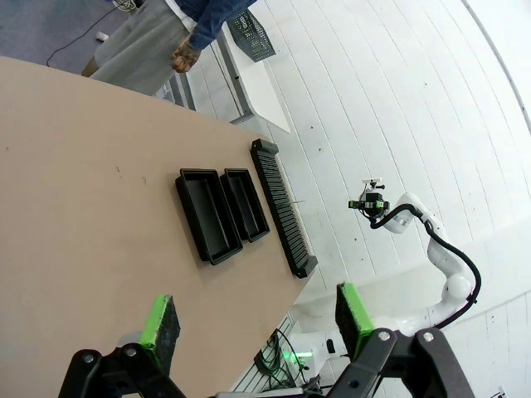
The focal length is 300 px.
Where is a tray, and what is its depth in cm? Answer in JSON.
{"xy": [203, 199], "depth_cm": 63.0}
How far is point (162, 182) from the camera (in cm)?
52.4
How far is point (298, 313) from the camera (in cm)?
223.9
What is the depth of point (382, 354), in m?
0.08
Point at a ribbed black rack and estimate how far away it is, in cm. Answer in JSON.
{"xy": [301, 263], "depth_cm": 99.0}
